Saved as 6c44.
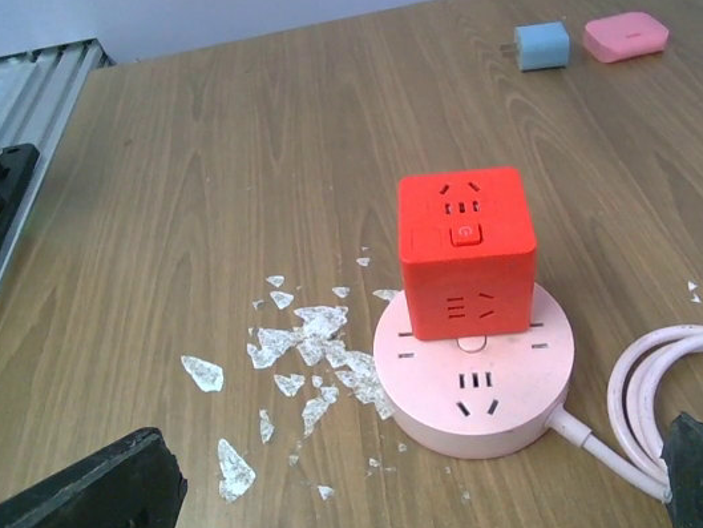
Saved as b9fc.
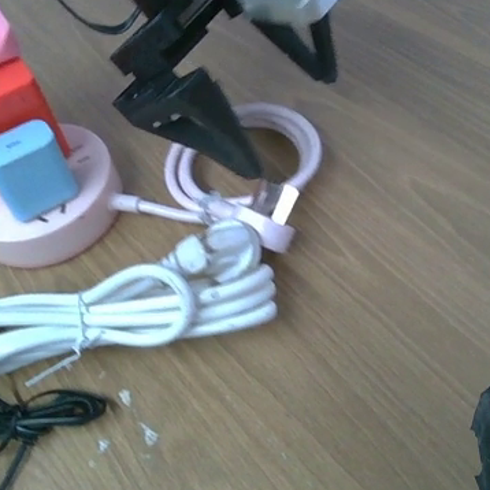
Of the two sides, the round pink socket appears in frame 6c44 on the right.
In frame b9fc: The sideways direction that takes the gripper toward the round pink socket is left.
